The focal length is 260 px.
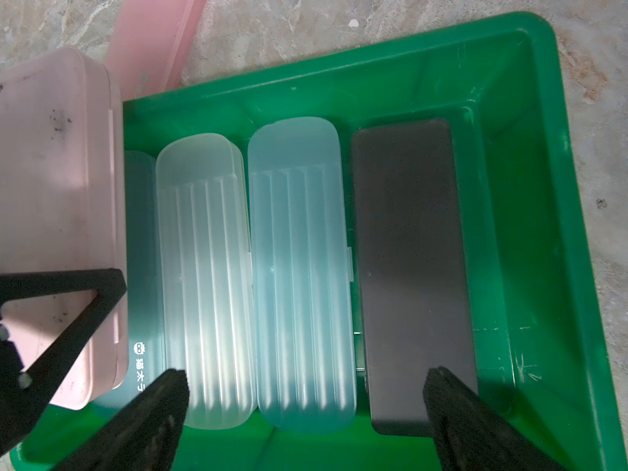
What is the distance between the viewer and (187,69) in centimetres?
24.0

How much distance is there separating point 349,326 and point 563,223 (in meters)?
0.131

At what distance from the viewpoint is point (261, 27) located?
230 millimetres

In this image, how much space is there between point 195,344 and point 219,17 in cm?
26.8

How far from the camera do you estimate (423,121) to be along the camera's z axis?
189mm

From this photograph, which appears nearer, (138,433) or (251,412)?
(138,433)

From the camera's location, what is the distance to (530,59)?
0.156 meters

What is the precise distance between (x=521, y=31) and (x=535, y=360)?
180 mm

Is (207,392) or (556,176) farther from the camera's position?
(207,392)

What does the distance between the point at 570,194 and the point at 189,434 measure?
0.938 feet

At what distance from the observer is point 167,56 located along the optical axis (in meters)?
0.235

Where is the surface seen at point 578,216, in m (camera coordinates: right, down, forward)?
(0.133, -0.009, 0.143)

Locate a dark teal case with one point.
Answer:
[140,244]

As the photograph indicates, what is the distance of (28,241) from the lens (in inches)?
5.53

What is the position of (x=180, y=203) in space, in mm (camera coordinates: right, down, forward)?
(-111, -25, 211)

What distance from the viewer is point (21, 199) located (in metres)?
0.143

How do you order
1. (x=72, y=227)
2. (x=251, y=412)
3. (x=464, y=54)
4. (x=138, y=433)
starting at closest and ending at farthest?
(x=138, y=433)
(x=72, y=227)
(x=464, y=54)
(x=251, y=412)

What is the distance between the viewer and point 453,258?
17.8cm
